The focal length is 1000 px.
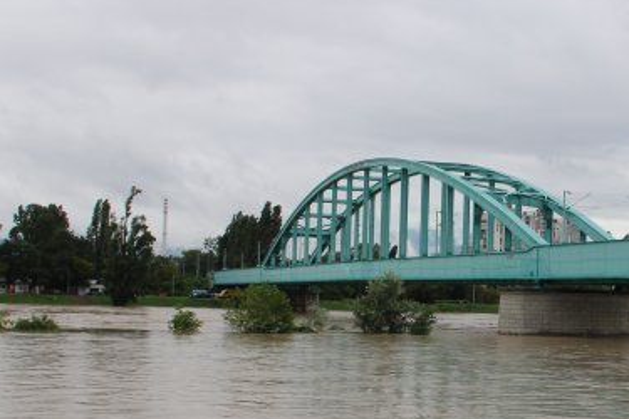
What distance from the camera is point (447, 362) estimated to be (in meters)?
34.6

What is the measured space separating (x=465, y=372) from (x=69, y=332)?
82.1ft

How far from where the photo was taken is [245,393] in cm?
2268

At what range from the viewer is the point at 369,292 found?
5636 cm

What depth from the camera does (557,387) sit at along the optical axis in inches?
1004

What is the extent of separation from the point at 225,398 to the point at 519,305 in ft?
136

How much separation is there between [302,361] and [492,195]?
43301 mm

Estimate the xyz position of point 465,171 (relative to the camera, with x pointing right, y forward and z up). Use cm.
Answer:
(1200, 7933, 301)

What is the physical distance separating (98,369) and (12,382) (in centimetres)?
483

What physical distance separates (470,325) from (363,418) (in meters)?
58.9

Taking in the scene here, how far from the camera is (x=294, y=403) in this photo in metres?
20.6

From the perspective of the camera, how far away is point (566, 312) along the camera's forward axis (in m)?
59.4

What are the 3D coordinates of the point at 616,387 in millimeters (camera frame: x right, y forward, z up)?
(8067, 25803, -4769)

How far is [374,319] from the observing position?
56.1 m

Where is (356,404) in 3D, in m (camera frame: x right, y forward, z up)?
(0.86, 20.60, -4.05)

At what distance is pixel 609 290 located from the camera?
201ft

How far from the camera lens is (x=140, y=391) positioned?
22.6m
